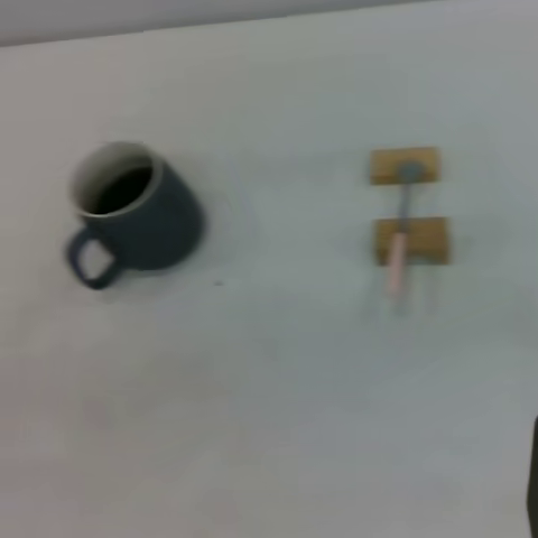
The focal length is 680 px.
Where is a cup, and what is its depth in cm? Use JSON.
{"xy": [136, 207], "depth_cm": 54.2}
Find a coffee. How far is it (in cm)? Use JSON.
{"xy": [130, 184], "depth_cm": 60.5}
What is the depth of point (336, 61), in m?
0.706
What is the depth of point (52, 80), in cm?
76.4
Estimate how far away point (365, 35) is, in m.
0.718
